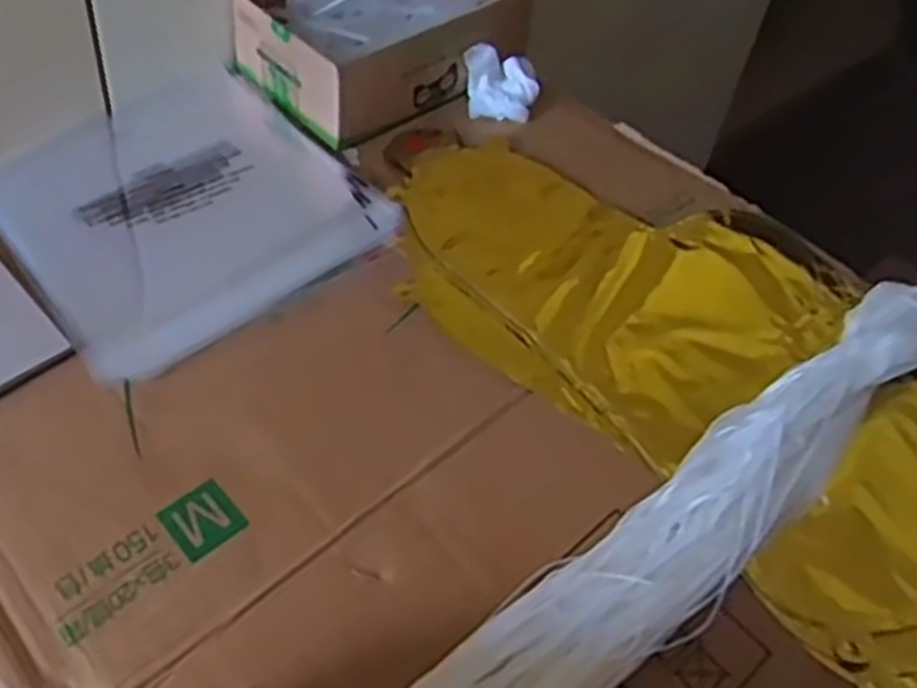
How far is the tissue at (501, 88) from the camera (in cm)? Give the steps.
Endpoints: (487, 43), (487, 119)
Physical span ≈ 5.4 cm
Apparent span = 119 − 43 = 76 px
Focal length ≈ 980 px
Distance from the camera = focal length × physical span / apparent span = 980 × 5.4 / 76 = 69.6 cm
